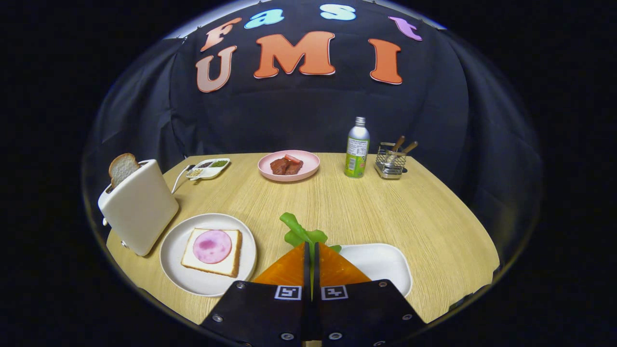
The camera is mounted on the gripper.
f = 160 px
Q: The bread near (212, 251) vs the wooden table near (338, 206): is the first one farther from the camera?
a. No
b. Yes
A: a. No
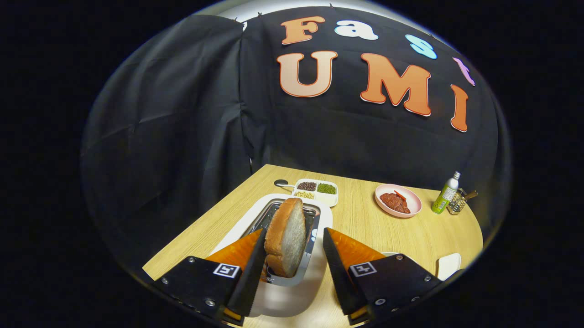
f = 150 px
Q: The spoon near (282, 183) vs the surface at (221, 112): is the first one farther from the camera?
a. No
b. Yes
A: a. No
